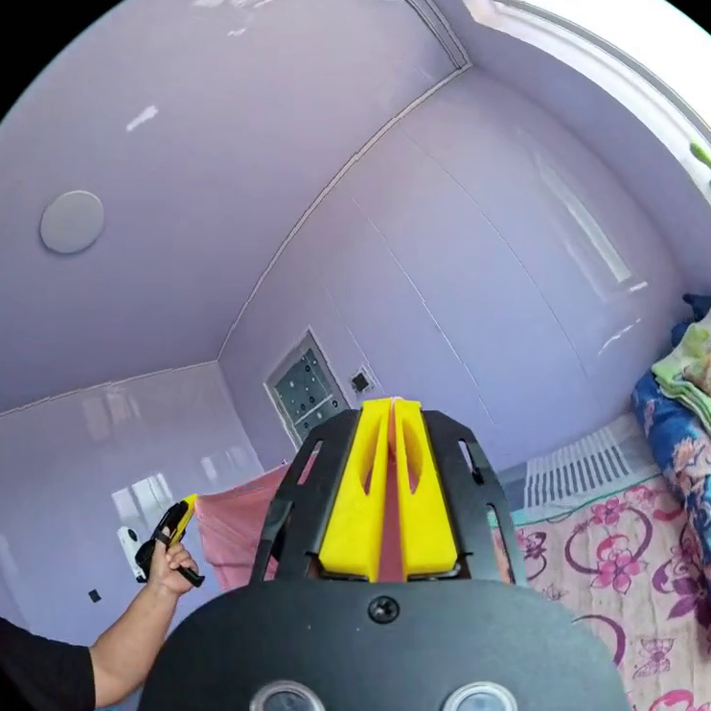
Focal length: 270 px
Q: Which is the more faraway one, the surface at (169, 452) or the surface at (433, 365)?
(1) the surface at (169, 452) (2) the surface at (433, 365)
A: 1
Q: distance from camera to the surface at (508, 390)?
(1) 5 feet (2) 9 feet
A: 1
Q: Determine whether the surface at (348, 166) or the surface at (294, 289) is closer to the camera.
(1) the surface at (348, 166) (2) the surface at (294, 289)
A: 1
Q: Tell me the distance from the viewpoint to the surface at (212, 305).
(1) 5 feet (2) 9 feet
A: 2
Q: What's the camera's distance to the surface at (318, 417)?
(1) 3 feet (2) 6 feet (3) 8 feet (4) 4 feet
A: 3
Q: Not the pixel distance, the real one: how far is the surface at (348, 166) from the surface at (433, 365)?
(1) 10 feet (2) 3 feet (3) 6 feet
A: 3
